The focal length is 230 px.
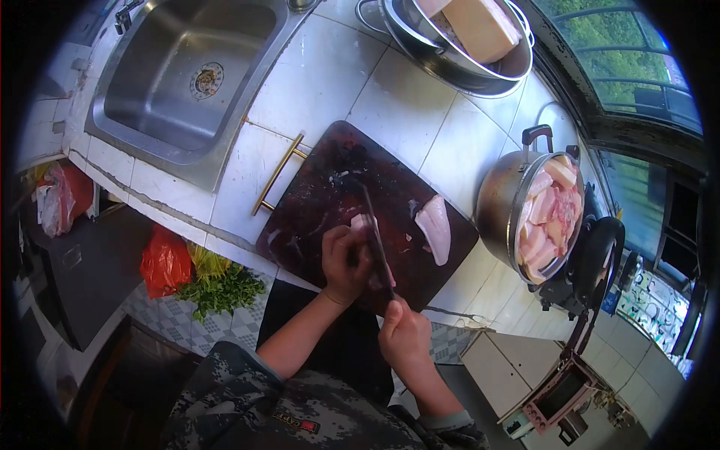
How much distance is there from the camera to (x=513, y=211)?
30.4cm

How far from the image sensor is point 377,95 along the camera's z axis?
33.2cm

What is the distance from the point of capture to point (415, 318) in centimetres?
28.3

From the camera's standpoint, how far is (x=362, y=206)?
1.194 ft

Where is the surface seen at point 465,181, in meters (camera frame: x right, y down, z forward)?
(0.197, -0.097, 0.410)

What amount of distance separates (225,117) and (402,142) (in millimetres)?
305

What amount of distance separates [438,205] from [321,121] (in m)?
0.237

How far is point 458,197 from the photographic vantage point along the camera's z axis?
414 mm

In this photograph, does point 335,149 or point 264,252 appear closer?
point 335,149

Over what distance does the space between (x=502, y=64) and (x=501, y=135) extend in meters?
0.155

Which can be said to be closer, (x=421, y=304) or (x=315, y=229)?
(x=315, y=229)

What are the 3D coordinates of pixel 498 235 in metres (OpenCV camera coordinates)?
(0.233, 0.006, 0.352)

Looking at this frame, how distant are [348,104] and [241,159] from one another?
0.194 metres

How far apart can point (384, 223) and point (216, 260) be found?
37.70 inches

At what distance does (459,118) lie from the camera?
1.207 feet

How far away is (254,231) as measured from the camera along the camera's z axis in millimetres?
371

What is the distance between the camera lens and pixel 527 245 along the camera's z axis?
0.318 m

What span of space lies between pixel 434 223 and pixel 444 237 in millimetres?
31

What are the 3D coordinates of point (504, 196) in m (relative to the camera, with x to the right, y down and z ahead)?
(0.229, -0.057, 0.323)

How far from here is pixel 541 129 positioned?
27.1cm
